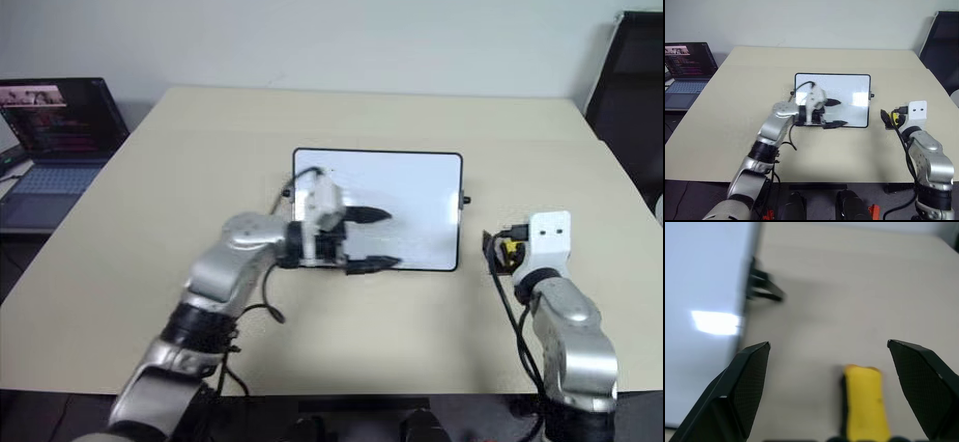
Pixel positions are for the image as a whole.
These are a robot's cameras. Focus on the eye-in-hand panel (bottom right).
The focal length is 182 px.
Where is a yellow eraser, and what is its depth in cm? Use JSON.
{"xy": [865, 404], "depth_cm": 17.6}
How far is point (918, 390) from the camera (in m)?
0.076
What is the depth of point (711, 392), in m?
0.061
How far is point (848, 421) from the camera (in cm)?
17.0
